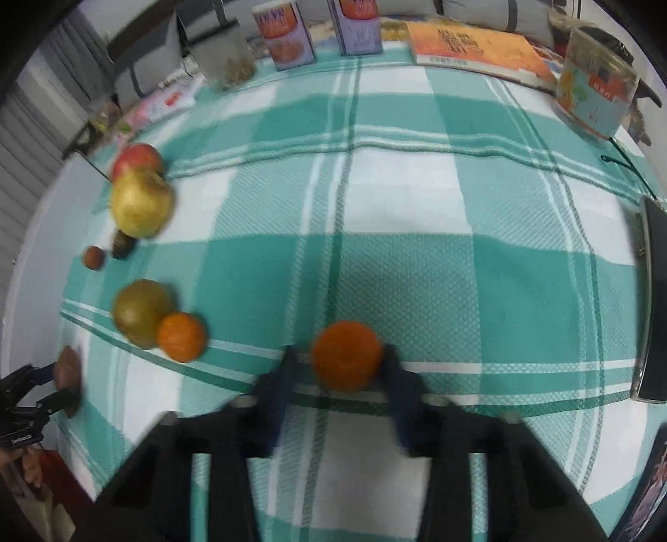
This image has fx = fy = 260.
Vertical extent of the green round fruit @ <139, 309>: 4.3cm
